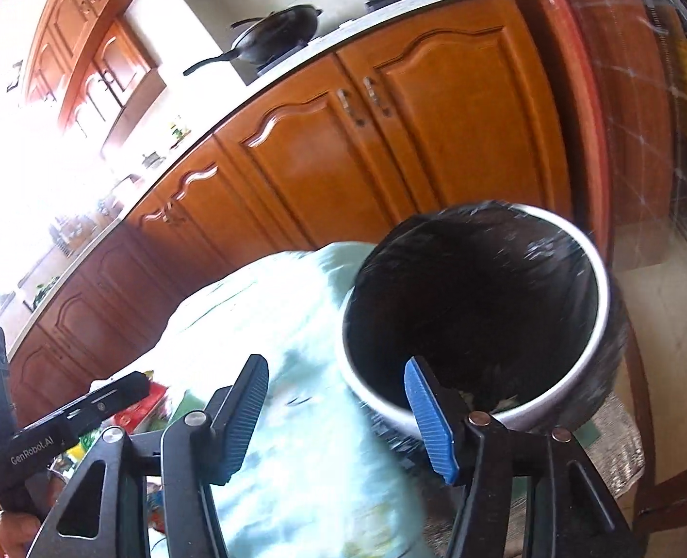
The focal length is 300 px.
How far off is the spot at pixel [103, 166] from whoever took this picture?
1626 mm
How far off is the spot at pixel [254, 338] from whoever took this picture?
337 mm
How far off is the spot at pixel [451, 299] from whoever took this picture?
288 mm
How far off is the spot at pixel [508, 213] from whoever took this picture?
224 mm
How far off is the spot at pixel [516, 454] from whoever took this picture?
63 mm
